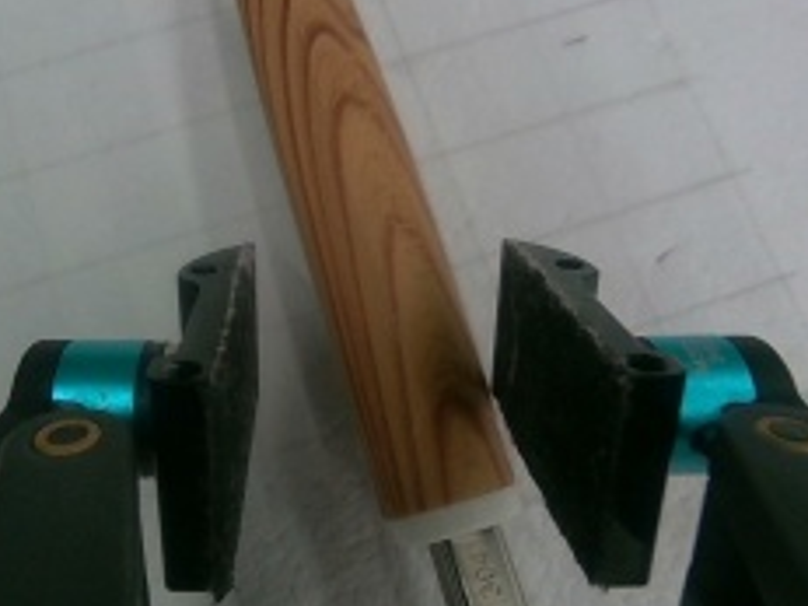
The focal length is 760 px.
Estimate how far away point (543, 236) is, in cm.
12.9
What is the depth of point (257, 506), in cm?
11.9
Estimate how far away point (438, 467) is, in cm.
8.8
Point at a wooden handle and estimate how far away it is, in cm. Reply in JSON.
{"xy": [376, 253], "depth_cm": 9.0}
